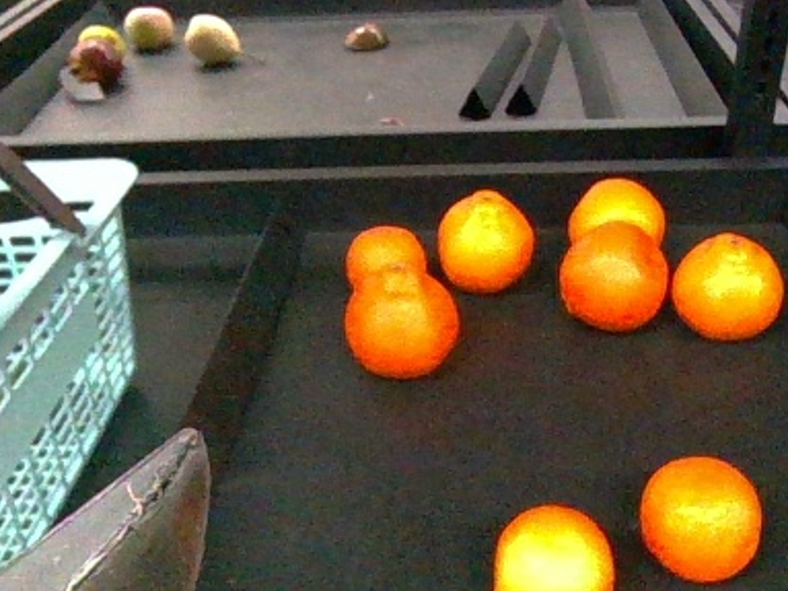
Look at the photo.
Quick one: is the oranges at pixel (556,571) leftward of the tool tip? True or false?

false

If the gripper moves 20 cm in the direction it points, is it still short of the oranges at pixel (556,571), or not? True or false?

true

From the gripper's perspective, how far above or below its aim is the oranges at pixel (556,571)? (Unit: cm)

32.0 down

